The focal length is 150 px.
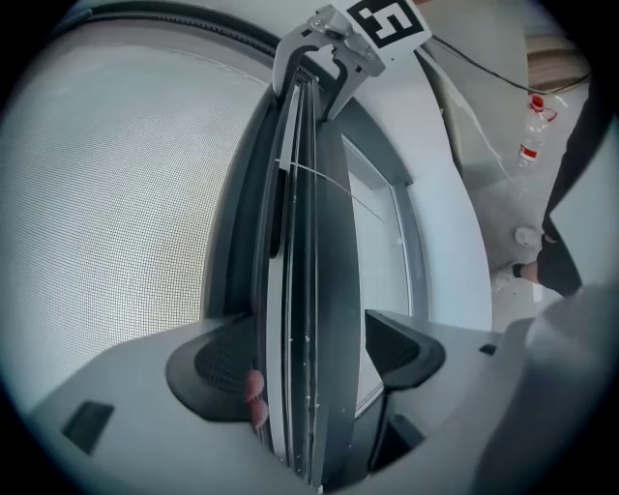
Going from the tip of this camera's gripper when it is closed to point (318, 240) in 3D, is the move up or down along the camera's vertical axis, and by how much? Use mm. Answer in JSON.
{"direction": "up", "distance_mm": 58}

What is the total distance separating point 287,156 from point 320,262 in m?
0.145

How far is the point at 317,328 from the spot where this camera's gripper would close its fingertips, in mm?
25

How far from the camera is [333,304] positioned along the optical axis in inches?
5.60

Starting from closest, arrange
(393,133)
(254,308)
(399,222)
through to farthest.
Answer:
(254,308) → (393,133) → (399,222)

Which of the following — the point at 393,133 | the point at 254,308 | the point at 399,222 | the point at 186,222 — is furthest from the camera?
the point at 399,222

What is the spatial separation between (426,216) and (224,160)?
0.850 meters

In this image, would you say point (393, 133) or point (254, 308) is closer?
point (254, 308)

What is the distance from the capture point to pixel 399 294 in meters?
0.546

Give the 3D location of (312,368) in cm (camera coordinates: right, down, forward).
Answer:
(0.3, 11.1, 10.8)

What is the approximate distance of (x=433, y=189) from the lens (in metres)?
0.605

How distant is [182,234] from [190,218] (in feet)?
0.061

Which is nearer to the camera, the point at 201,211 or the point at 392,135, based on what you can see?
the point at 201,211

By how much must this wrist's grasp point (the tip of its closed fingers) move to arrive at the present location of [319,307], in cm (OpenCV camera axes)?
(0.1, 0.5, 1.8)

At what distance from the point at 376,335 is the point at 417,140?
29.85 inches

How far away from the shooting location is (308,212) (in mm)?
152

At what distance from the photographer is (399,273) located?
23.24 inches

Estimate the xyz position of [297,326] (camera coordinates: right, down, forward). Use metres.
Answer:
(-0.011, 0.072, 0.119)

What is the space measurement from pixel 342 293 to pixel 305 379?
0.094 m

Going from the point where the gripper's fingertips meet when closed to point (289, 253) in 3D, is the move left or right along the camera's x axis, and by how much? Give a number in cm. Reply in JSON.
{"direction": "left", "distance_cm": 2.7}

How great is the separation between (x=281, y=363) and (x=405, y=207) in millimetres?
849

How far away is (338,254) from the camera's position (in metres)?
0.164

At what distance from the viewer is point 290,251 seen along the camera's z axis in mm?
139

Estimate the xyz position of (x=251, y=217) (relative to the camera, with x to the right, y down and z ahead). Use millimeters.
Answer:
(-41, -20, 99)

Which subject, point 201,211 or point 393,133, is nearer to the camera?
point 201,211

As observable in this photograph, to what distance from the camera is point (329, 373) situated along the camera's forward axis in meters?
0.119

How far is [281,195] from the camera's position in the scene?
16.3 cm
